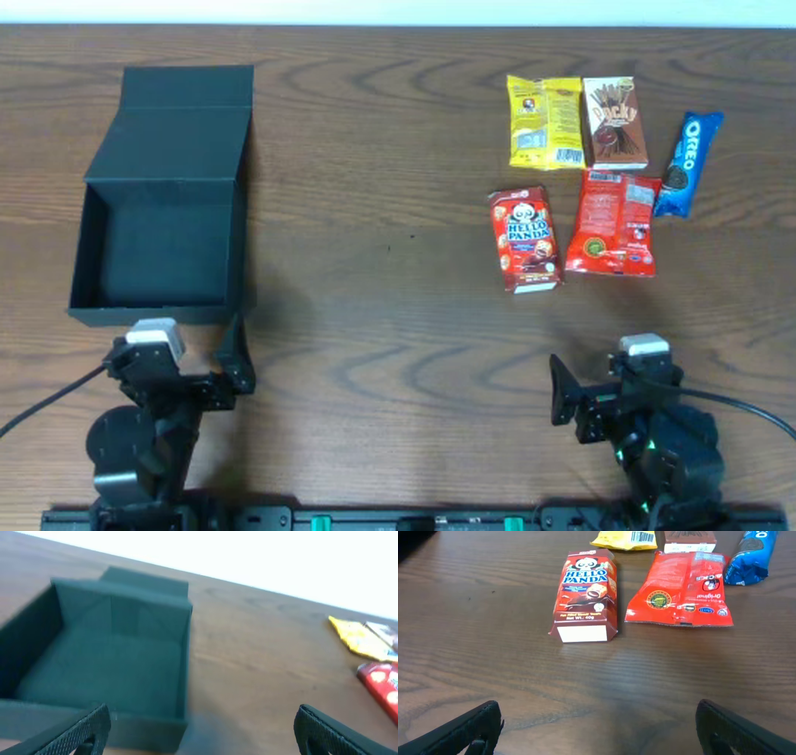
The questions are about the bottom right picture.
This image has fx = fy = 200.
Query: My hand camera: how far up or down to the red packet at [684, 590] from my aim?
Result: Up 0.03 metres
Query: My hand camera: how far up or down to the blue Oreo pack at [749, 549] from my aim?
Result: Up 0.07 metres
Query: how far sideways is the red packet at [684, 590] from the tool tip
Result: Right 0.10 metres
Query: how far r the fingers from the Hello Panda box at [587, 593]
Result: 0.16 metres
Query: Would the hand remain short of the red packet at [684, 590] following a 0.13 metres forward move along its axis?
Result: Yep
